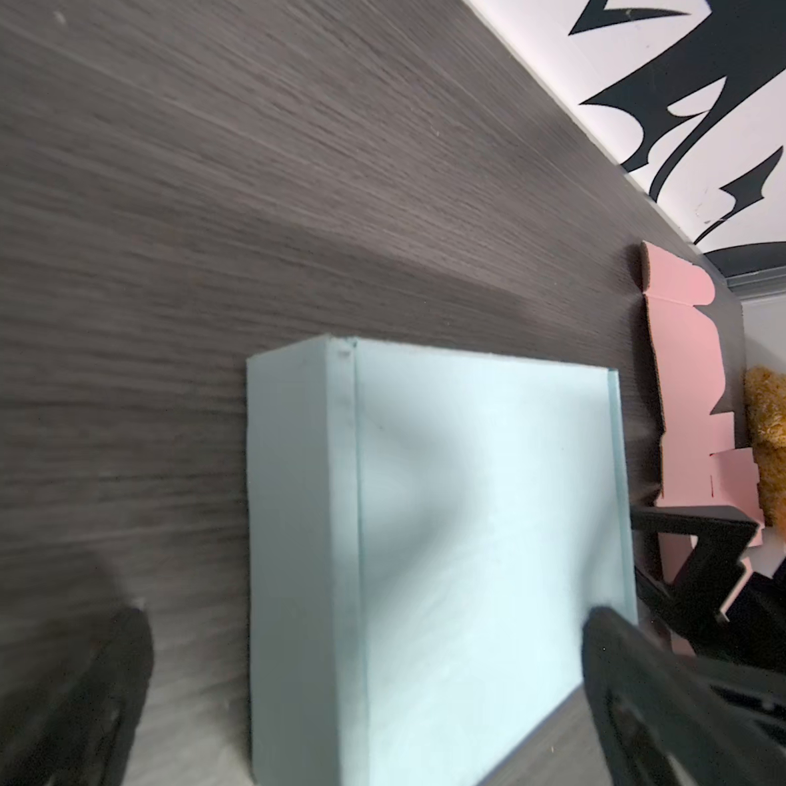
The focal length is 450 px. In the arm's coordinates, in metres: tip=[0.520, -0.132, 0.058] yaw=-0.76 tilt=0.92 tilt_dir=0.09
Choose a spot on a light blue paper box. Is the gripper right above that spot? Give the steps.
Light blue paper box: pixel (440, 506)
Where the gripper would land: (357, 639)
Error right in the image ≈ 0.022 m
Error up in the image ≈ 0.025 m
Image right, in the arm's axes = (cos(yaw), sin(yaw)) = (cos(-0.76), sin(-0.76)) = (0.725, -0.689)
Image up, in the arm's axes = (-sin(yaw), cos(yaw)) = (0.689, 0.725)
Move = error right × image right + error up × image up = 0.022 × (0.725, -0.689) + 0.025 × (0.689, 0.725) = (0.033, 0.003) m
New position = tip + move = (0.520, -0.132) + (0.033, 0.003) = (0.553, -0.129) m
Distance to move = √(0.033² + 0.003²) = 0.033 m
Lined up (within 0.02 m)? 0.033 ≥ 0.02, so no
